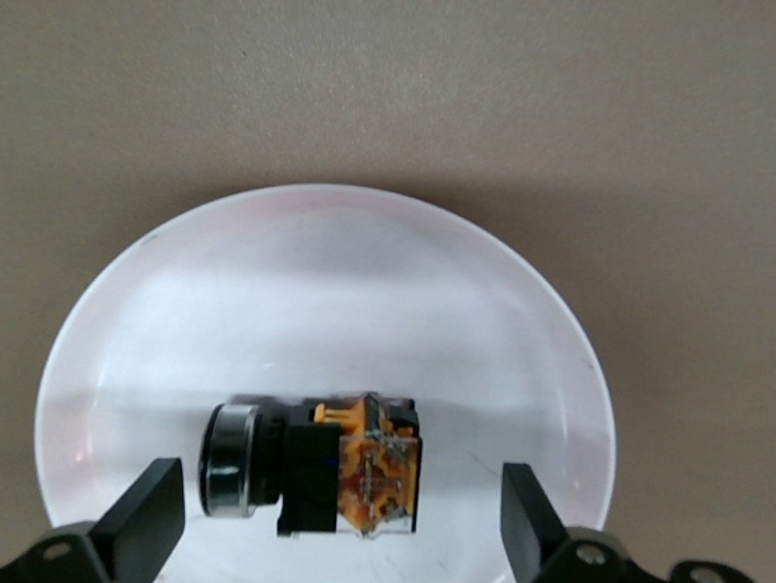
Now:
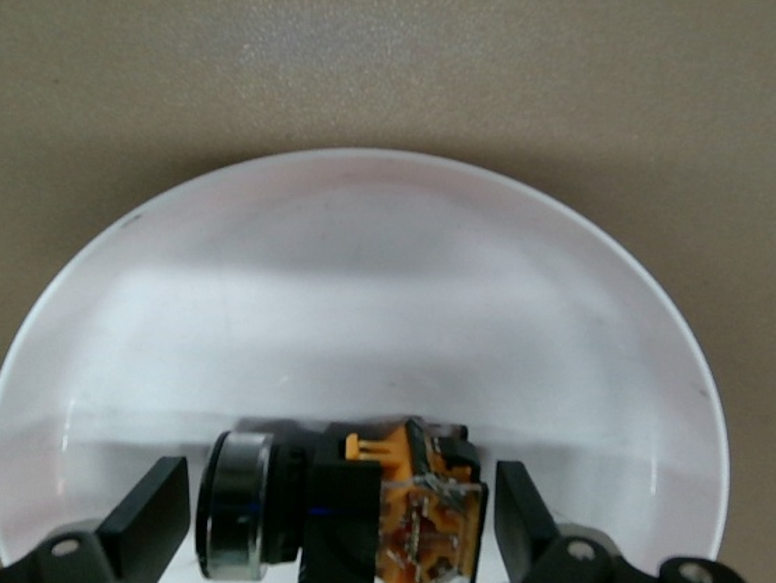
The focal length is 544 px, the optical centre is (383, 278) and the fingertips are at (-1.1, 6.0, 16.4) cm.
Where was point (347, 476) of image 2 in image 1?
[315, 434]
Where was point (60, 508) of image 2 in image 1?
[91, 467]
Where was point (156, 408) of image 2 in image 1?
[166, 387]
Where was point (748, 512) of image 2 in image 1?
[641, 463]
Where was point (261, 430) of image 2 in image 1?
[248, 403]
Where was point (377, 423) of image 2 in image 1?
[342, 397]
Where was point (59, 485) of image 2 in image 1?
[91, 449]
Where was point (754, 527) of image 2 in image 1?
[648, 476]
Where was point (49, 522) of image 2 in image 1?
[82, 479]
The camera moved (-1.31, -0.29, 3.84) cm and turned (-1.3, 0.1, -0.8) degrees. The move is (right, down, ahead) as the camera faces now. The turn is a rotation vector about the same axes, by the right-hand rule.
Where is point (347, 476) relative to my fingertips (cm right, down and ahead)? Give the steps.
Match in image 1: (315, 434)
Lens distortion: small
Corrected for the turn = (315, 434) rotated by (1.3, -0.1, 0.8) degrees = (312, 420)
Parallax in y = 420 - 476 = -56 px
Pixels from centre = 420 - 278 = 142 px
Depth = (focal length × move down - pixels from centre × move ahead) / parallax = (544 × (-0.29) - 142 × 3.84) / (-56) = (-157.76 - 545.28) / (-56) = -703.04 / (-56) = 12.6 cm
Right of the camera = (x - centre x) × depth / focal length = (347 - 383) × 12.6 / 544 = -0.8 cm
Down from the camera = (y - centre y) × depth / focal length = (476 - 278) × 12.6 / 544 = 4.6 cm
Offset = (right, down, depth) - fingertips = (-0.8, 4.6, 12.6) - (-1.1, 6.0, 16.4) = (0.3, -1.4, -3.8) cm
Is that point where the fingertips would close? maybe
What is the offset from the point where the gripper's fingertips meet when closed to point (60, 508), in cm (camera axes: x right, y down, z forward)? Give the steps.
Match in image 1: (91, 467)
Lens distortion: small
Corrected for the turn = (91, 467) rotated by (1.3, -0.1, 0.8) degrees = (89, 449)
Parallax in y = 449 - 508 = -59 px
Pixels from centre = 449 - 278 = 171 px
Depth = (focal length × move down - pixels from centre × move ahead) / parallax = (544 × (-0.29) - 171 × 3.84) / (-59) = (-157.76 - 656.64) / (-59) = -814.4 / (-59) = 13.8 cm
Right of the camera = (x - centre x) × depth / focal length = (60 - 383) × 13.8 / 544 = -8.2 cm
Down from the camera = (y - centre y) × depth / focal length = (508 - 278) × 13.8 / 544 = 5.8 cm
Offset = (right, down, depth) - fingertips = (-8.2, 5.8, 13.8) - (-1.1, 6.0, 16.4) = (-7.1, -0.2, -2.6) cm
Is that point where the fingertips would close? no
